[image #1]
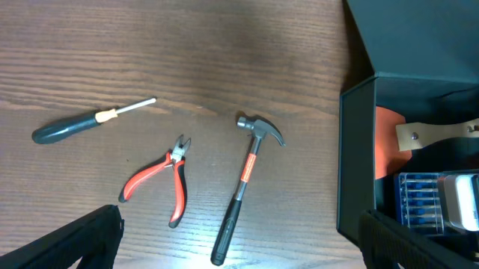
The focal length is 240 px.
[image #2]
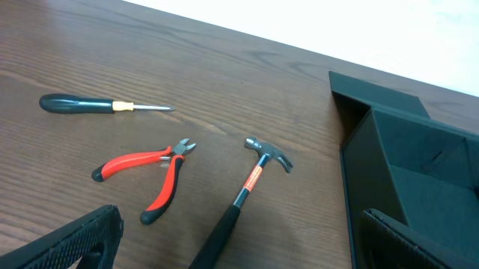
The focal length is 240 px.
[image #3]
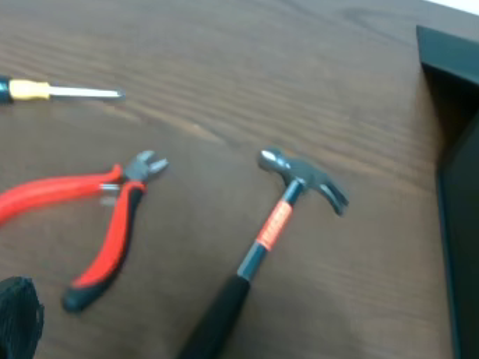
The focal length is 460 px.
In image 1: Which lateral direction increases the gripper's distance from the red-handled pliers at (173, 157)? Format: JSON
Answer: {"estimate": "right"}
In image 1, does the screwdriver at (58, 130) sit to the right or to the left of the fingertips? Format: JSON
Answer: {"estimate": "left"}
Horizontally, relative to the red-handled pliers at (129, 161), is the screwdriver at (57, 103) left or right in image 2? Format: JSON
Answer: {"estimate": "left"}
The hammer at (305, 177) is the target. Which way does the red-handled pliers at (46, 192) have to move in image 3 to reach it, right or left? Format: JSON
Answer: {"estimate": "right"}
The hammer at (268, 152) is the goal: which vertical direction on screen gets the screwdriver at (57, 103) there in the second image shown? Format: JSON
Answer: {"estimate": "down"}
